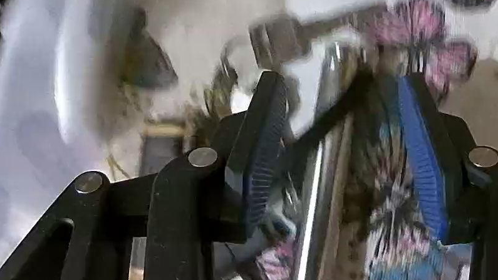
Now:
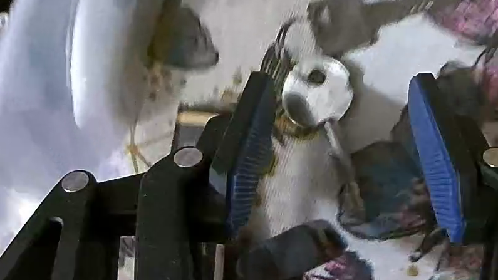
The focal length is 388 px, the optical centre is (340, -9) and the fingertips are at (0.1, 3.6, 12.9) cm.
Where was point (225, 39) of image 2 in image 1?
[181, 62]
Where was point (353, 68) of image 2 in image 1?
[289, 79]
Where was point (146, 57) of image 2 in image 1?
[117, 81]
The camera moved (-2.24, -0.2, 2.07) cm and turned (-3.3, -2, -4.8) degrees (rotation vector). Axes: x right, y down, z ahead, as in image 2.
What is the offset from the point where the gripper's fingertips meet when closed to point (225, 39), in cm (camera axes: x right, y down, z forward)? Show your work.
Same point in image 1: (181, 62)
Lens distortion: too large to triangulate
Estimated depth: about 14.1 cm
Right of the camera = (x - centre x) * depth / focal length = (225 - 340) * 14.1 / 388 = -4.2 cm
Down from the camera = (y - centre y) * depth / focal length = (39 - (-9)) * 14.1 / 388 = 1.7 cm
Offset = (right, down, depth) - fingertips = (-4.2, 1.7, 14.1) - (0.1, 3.6, 12.9) = (-4.3, -1.9, 1.2) cm
Between the fingers? no
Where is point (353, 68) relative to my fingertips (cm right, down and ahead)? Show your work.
Same point in image 1: (289, 79)
Lens distortion: small
Corrected for the turn = (289, 79) rotated by (3.3, 2, 4.8) degrees = (297, 52)
Shift in x = 297 - 353 = -56 px
Pixels from centre = 297 - 340 = -43 px
Depth = (focal length * move right - pixels from centre * move ahead) / shift = (388 * (-2.24) - (-43) * 2.07) / (-56) = (-869.12 - (-89.01)) / (-56) = -780.11 / (-56) = 13.9 cm
Right of the camera = (x - centre x) * depth / focal length = (353 - 340) * 13.9 / 388 = 0.5 cm
Down from the camera = (y - centre y) * depth / focal length = (68 - (-9)) * 13.9 / 388 = 2.8 cm
Offset = (right, down, depth) - fingertips = (0.5, 2.8, 13.9) - (0.1, 3.6, 12.9) = (0.4, -0.8, 1.0) cm
Between the fingers? maybe
